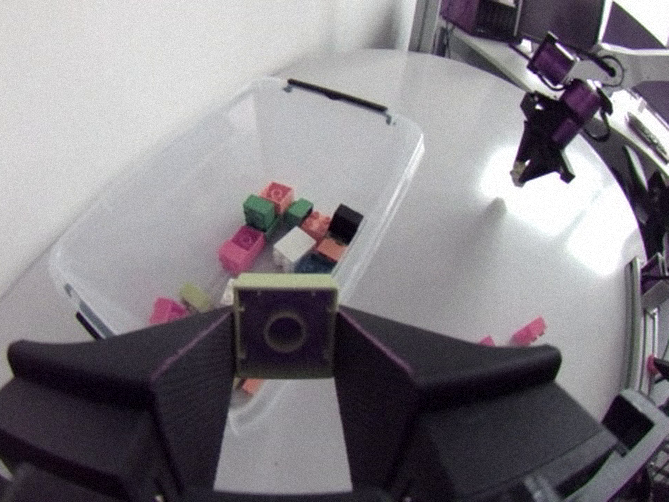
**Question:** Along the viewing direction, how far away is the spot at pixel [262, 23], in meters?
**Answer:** 0.525 m.

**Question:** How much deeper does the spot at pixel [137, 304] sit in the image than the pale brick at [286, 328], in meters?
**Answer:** 0.157 m.

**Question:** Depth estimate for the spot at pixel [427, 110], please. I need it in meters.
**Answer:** 0.602 m.

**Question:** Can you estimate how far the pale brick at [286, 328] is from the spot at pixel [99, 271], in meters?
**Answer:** 0.198 m.

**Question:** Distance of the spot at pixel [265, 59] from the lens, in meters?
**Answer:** 0.601 m.

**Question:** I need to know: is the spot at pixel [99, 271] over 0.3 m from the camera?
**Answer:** No.

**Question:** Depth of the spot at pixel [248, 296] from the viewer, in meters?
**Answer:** 0.090 m.

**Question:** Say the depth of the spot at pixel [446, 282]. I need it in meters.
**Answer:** 0.386 m.

